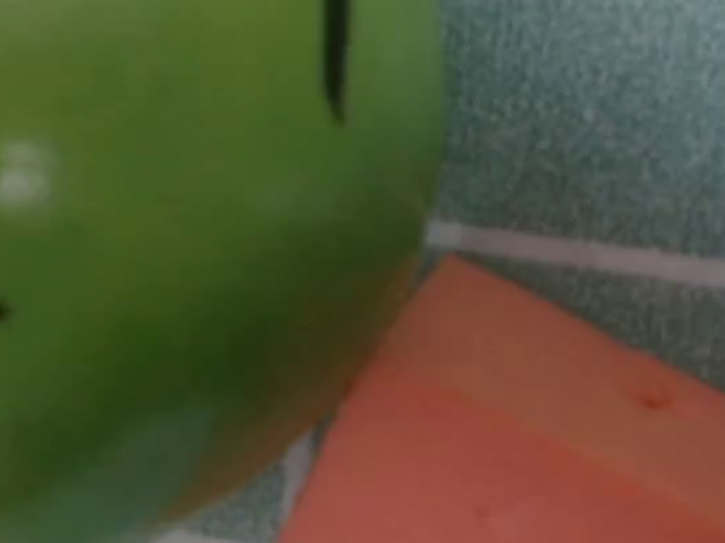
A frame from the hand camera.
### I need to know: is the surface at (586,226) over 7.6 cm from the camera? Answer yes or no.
Yes.

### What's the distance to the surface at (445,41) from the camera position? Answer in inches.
Close to 5.1 in.

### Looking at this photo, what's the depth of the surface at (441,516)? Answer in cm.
Looks like 9.7 cm.

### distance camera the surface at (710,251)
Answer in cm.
It's 12.7 cm away.

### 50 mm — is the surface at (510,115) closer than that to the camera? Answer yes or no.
No.

